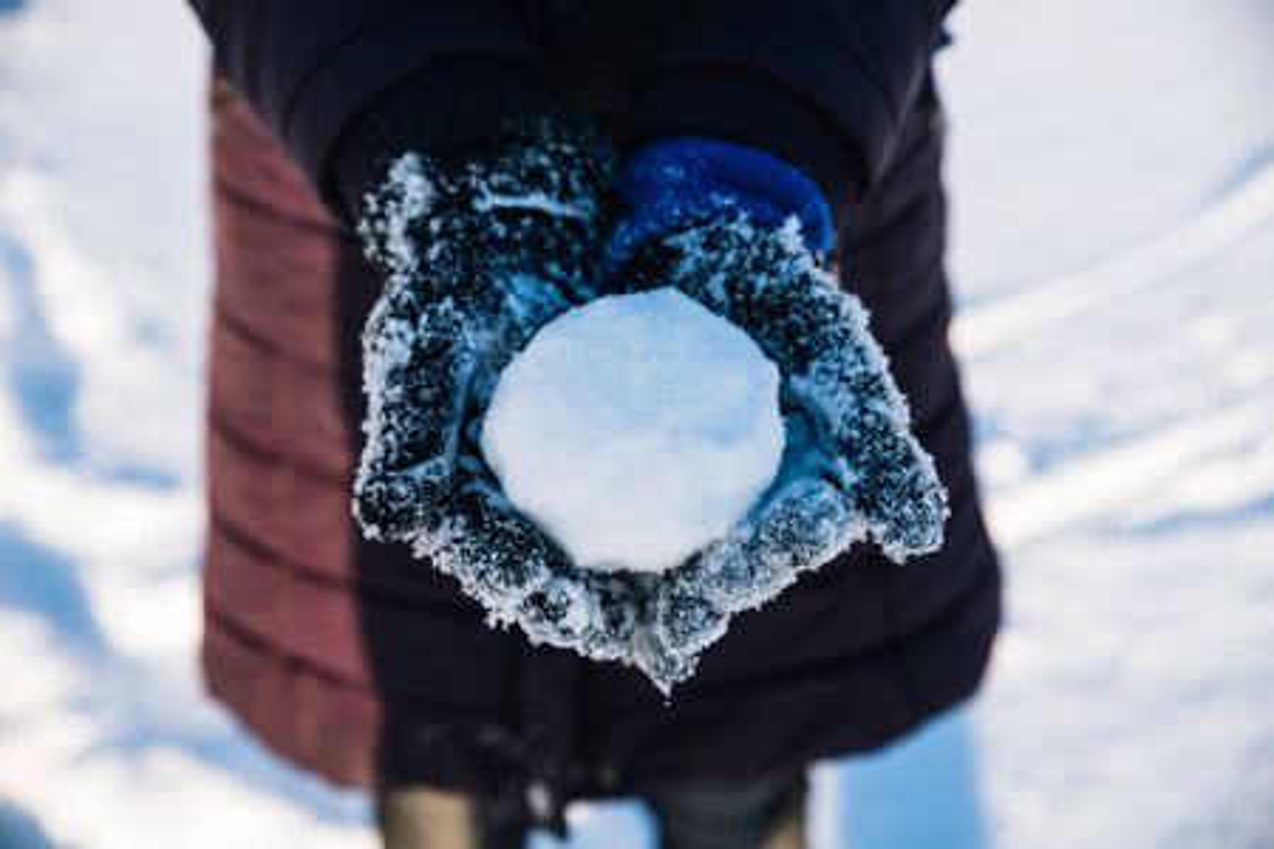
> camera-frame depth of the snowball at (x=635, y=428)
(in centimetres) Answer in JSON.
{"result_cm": 52.8}
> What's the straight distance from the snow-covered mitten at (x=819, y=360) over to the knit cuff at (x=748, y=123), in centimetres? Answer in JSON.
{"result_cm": 9.4}
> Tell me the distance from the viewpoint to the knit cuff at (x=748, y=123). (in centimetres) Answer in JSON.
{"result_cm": 55.4}
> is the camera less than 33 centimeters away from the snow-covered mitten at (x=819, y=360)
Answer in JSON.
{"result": false}
